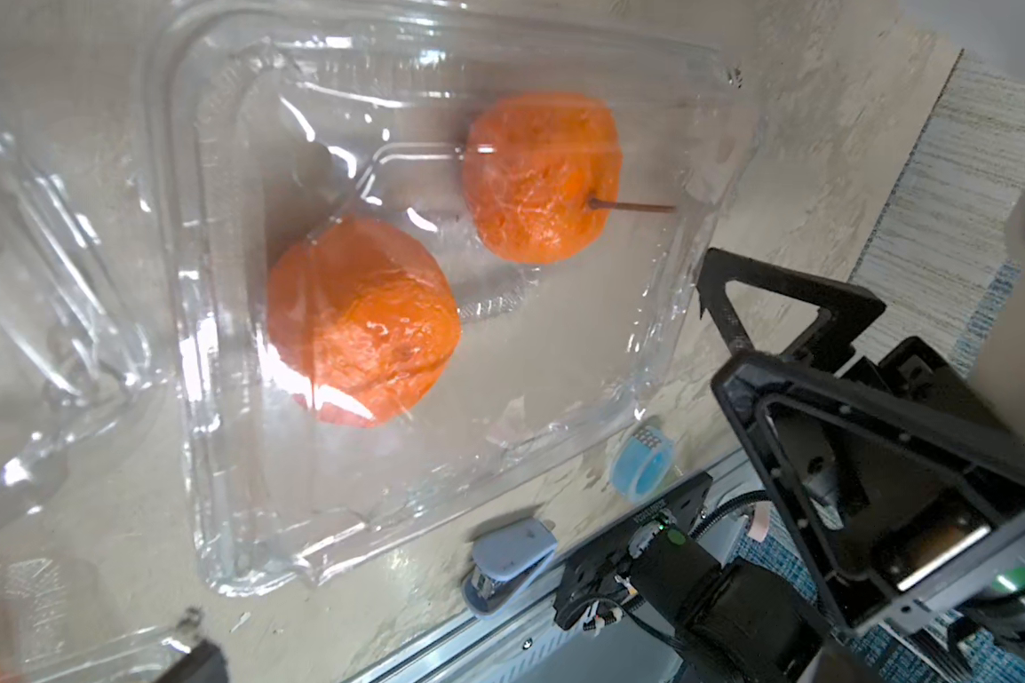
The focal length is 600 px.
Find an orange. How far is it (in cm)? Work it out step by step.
Pixel: (365, 327)
Edge pixels: (316, 238), (413, 405)
Apparent size = sqrt((413 - 316)^2 + (405 - 238)^2) = 193 px
Actual size ≈ 5.3 cm
Distance = focal length * actual size / apparent size = 600 * 5.3 / 193 = 16.5 cm
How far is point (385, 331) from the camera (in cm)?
16.5
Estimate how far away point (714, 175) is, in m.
0.33
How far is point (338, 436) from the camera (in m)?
0.23
